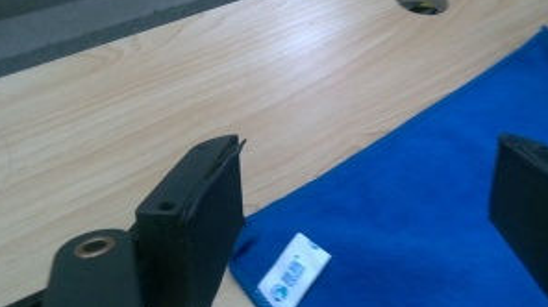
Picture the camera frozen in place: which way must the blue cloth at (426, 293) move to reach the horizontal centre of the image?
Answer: left
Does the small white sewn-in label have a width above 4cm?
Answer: No.
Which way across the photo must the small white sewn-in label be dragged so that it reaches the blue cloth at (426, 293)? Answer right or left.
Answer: right
